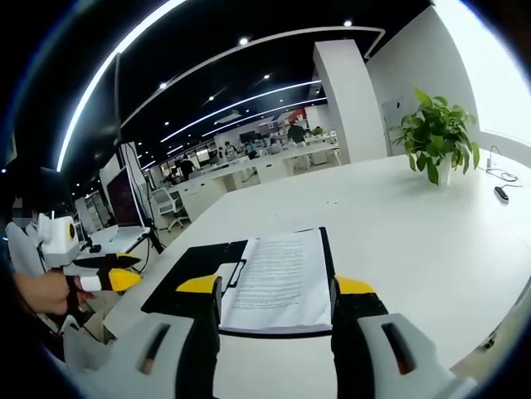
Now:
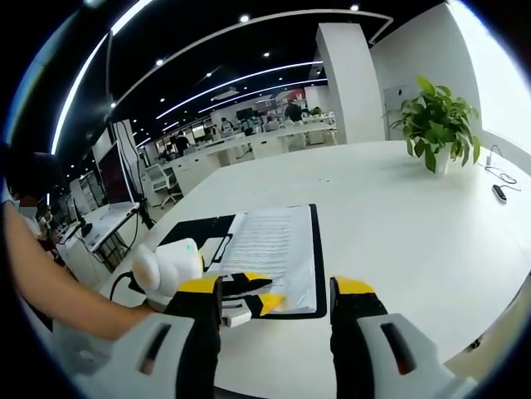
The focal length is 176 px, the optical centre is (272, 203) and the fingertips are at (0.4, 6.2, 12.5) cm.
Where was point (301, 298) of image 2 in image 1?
[317, 317]
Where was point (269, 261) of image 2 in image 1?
[284, 284]
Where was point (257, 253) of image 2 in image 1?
[272, 277]
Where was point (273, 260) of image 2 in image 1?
[288, 283]
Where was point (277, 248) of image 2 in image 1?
[291, 272]
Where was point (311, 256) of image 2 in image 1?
[324, 277]
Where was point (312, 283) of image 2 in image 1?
[327, 302]
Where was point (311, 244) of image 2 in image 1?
[324, 266]
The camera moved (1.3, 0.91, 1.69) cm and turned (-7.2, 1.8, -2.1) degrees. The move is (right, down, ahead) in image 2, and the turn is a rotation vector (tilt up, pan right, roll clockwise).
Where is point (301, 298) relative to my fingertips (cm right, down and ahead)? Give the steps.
In image 1: (317, 317)
Lens distortion: too large to triangulate
Estimated depth ~ 22.6 cm
Right of the camera ~ 4.3 cm
Down from the camera ~ 13.8 cm
Offset = (right, down, depth) - fingertips = (4.3, 13.8, 22.6) - (0.4, 6.2, 12.5) = (3.9, 7.6, 10.1) cm
Is that point where the fingertips would close? no
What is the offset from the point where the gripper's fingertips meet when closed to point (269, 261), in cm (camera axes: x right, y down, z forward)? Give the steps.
In image 1: (284, 284)
Lens distortion: small
With the camera's turn undone = (284, 284) rotated by (7.2, -1.8, 2.1) degrees = (276, 259)
Parallax in x = 276 - 269 = 7 px, too small to triangulate
Estimated depth ~ 31.7 cm
Right of the camera ~ -0.6 cm
Down from the camera ~ 10.9 cm
Offset = (right, down, depth) - fingertips = (-0.6, 10.9, 31.7) - (0.4, 6.2, 12.5) = (-1.0, 4.7, 19.2) cm
Is that point where the fingertips would close? no
